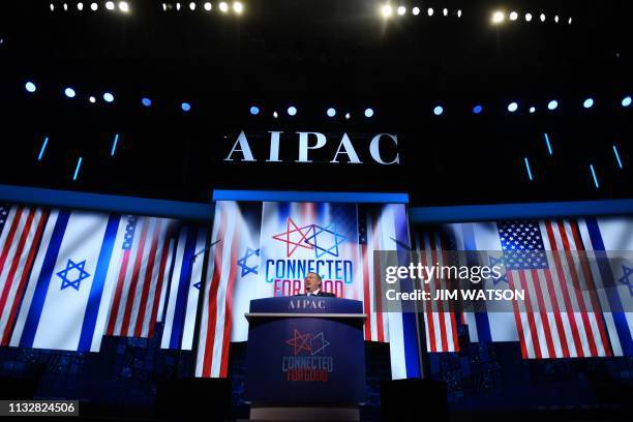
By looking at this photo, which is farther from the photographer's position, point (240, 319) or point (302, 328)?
point (240, 319)

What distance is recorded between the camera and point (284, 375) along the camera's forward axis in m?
2.81

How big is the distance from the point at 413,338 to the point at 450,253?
161 centimetres

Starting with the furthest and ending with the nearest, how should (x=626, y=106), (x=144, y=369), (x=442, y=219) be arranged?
1. (x=144, y=369)
2. (x=442, y=219)
3. (x=626, y=106)

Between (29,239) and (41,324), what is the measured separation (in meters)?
1.35

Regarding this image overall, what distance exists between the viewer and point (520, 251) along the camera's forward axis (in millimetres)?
6262

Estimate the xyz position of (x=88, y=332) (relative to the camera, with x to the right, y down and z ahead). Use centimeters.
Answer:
(-315, 168, 561)

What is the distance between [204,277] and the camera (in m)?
5.82

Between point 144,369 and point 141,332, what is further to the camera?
point 144,369

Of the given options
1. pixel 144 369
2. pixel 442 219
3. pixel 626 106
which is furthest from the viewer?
pixel 144 369

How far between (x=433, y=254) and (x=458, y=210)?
0.81m

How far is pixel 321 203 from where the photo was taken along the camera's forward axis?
642 cm

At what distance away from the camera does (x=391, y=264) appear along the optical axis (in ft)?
19.7

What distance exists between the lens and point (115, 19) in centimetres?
517

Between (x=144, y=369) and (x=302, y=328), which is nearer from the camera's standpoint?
(x=302, y=328)

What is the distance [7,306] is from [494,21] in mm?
7545

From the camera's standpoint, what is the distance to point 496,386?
11430mm

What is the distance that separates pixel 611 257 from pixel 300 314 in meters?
5.43

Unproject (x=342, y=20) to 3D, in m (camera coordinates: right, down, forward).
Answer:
(0.34, -2.48, 5.28)

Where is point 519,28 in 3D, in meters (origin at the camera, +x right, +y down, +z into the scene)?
(2.62, -2.35, 5.24)

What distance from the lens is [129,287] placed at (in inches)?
236

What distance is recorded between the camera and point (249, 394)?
9.37ft

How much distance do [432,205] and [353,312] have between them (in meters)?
3.63
